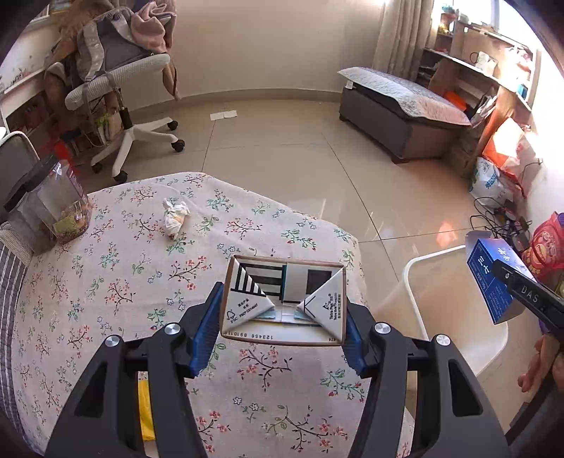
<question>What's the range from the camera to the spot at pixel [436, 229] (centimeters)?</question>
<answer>roughly 67.1 cm</answer>
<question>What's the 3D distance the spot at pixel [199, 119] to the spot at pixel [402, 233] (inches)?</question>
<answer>roughly 49.9 in</answer>
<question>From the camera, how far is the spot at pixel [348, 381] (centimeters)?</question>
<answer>roughly 17.7 cm</answer>
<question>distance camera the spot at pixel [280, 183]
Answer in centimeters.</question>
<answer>roughly 78.5 cm</answer>
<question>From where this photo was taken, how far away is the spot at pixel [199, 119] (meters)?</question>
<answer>roughly 1.169 m</answer>
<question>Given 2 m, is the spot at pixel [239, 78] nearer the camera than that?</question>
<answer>yes</answer>
